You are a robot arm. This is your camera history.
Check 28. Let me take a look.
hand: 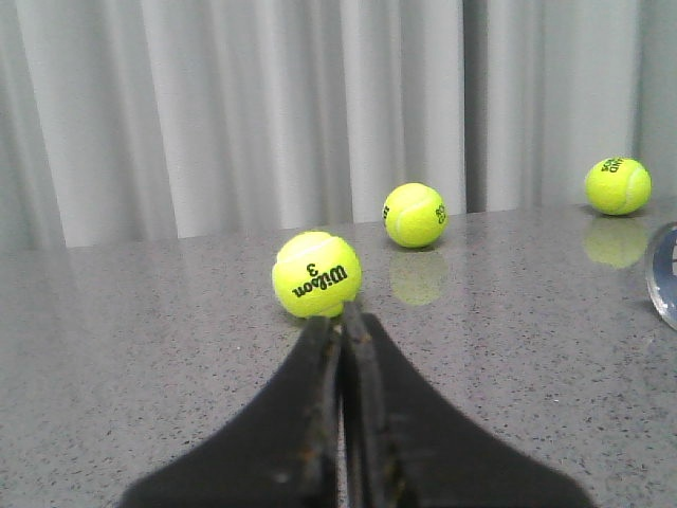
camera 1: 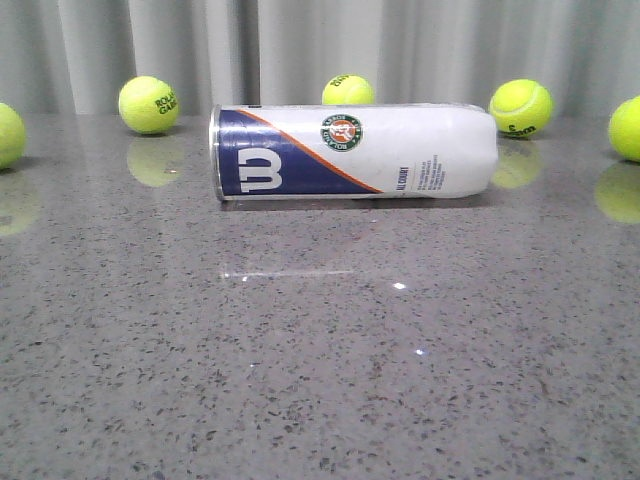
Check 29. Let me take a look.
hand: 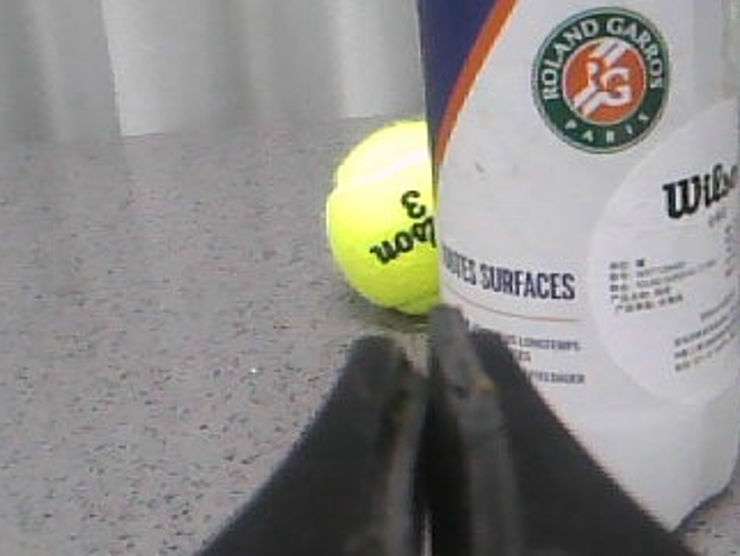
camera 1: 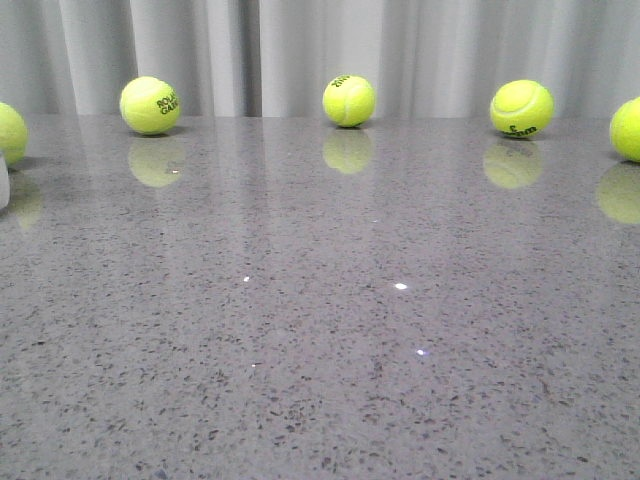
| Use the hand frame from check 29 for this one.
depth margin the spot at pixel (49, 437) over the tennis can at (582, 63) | 5.1 inches |
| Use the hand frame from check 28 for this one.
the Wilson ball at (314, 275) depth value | 14.7 inches |
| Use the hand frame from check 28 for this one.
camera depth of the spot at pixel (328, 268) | 14.8 inches |
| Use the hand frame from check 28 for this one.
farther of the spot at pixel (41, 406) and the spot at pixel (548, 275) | the spot at pixel (548, 275) |
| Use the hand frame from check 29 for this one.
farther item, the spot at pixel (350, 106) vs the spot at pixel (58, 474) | the spot at pixel (350, 106) |
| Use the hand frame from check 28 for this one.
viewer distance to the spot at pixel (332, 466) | 3.1 inches |
